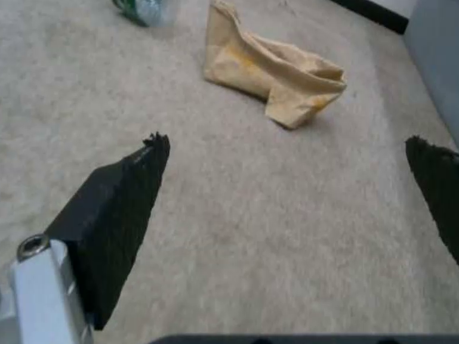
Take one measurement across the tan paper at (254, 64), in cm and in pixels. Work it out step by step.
Actual size ≈ 16.7 cm
Edges: (206, 37), (326, 105)
Apparent size = √((326 − 206)² + (105 − 37)²) = 138 px
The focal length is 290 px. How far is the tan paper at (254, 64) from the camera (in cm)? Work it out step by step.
Distance = focal length × actual size ÷ apparent size = 290 × 16.7 ÷ 138 = 35.1 cm
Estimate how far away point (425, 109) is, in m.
0.573
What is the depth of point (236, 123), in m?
0.331
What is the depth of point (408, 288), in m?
0.244
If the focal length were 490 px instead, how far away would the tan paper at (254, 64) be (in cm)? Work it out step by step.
Distance = focal length × actual size ÷ apparent size = 490 × 16.7 ÷ 138 = 59.3 cm
